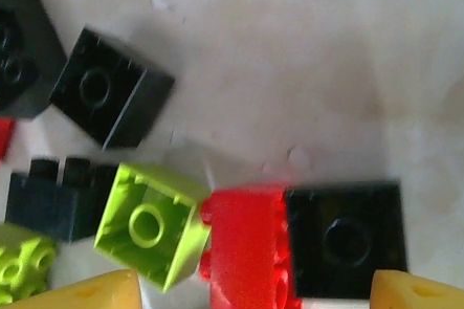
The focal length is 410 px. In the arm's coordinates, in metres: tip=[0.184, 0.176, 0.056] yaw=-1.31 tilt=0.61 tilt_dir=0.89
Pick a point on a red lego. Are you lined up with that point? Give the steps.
Red lego: at (257, 308)
Spot straight below the gripper: (284, 266)
Gap right in the picture ≈ -0.007 m
Gap up in the picture ≈ -0.012 m
Picture right, in the arm's axes = (cos(yaw), sin(yaw)) = (cos(-1.31), sin(-1.31)) = (0.258, -0.966)
Picture up, in the arm's axes = (-sin(yaw), cos(yaw)) = (0.966, 0.258)
Move = gap right * picture right + gap up * picture up = -0.007 * (0.258, -0.966) + (-0.012) * (0.966, 0.258) = (-0.013, 0.004) m
Goal = tip + move = (0.184, 0.176) + (-0.013, 0.004) = (0.171, 0.180) m
Length of the move = sqrt((-0.013)^2 + 0.004^2) = 0.014 m
Lined up (within 0.02 m)? 0.014 < 0.02, so yes
